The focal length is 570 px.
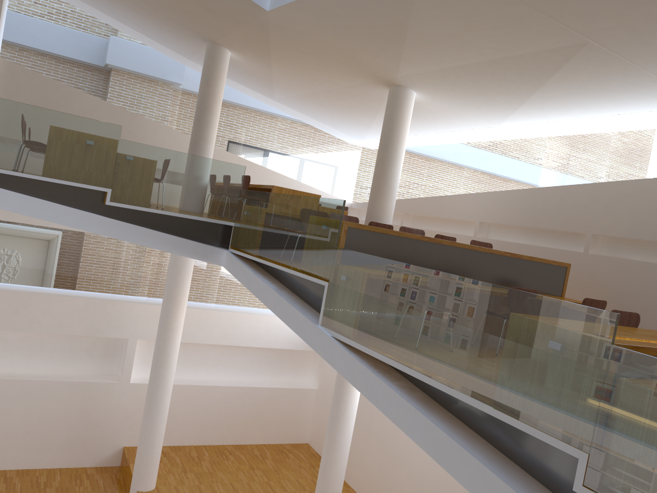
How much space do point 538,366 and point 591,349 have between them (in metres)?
0.36

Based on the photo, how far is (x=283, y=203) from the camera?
6446mm

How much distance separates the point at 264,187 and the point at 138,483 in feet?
19.3

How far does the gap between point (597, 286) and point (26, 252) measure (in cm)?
977

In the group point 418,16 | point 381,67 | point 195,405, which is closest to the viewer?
point 418,16

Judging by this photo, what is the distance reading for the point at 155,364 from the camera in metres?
10.0

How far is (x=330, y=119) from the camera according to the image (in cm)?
1242

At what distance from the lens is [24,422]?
10.8 meters

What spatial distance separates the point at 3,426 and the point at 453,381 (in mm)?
9977

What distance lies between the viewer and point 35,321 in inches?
421

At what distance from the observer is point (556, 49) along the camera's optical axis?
6024 mm

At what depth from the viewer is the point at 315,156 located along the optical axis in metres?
13.1

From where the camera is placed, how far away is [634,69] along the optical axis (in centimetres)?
601

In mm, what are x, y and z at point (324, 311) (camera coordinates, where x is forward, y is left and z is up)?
(5414, 34, -620)

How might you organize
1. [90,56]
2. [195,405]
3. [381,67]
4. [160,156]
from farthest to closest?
[195,405] > [90,56] > [381,67] > [160,156]

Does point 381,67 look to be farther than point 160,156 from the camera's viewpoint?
Yes

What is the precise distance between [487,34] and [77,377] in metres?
9.84

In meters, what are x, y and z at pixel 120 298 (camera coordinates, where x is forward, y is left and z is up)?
(11.58, 4.22, -1.06)

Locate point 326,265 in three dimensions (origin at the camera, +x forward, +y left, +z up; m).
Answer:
(5.50, 0.02, -0.18)

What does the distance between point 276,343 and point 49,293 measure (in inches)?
190

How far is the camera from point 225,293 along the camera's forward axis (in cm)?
1255

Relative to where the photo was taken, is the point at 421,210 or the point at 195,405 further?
the point at 195,405

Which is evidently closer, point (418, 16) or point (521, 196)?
point (418, 16)
